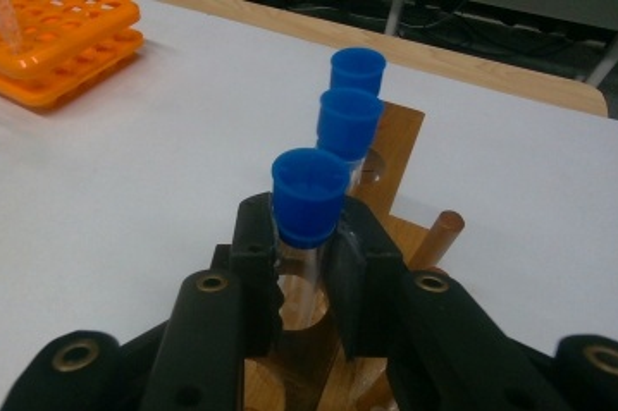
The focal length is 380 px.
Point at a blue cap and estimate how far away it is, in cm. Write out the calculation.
Location: (350, 110)
Edge pixels: (319, 114), (374, 133)
Apparent span = sqrt((374 - 319)**2 + (133 - 114)**2) = 58 px
Physical span ~ 1.2 cm
Depth = focal length * physical span / apparent span = 380 * 1.2 / 58 = 7.9 cm
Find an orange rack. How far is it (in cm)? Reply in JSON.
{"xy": [80, 43], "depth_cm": 28.4}
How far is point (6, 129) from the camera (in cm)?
28.4
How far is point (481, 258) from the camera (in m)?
0.213
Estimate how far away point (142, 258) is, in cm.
21.1
